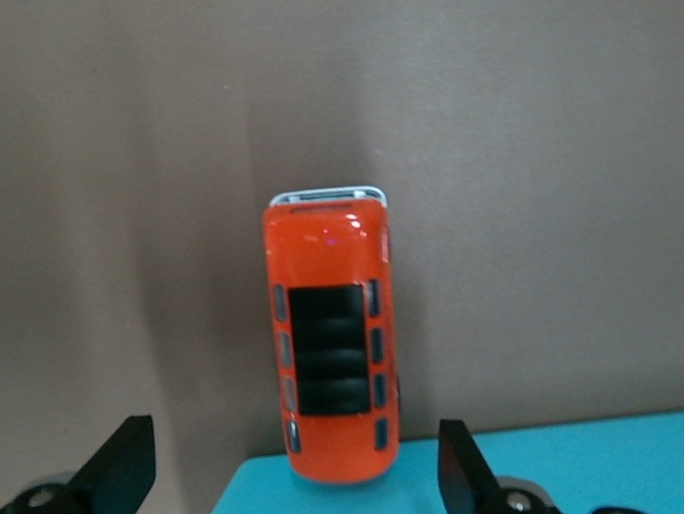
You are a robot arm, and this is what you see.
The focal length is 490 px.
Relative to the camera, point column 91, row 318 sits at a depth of 9 inches.
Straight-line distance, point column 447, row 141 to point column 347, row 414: 5 inches.
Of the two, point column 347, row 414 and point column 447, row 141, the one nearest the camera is point column 347, row 414.
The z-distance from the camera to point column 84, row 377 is 9 inches.
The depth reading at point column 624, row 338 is 9 inches.
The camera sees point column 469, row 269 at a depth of 9 inches.
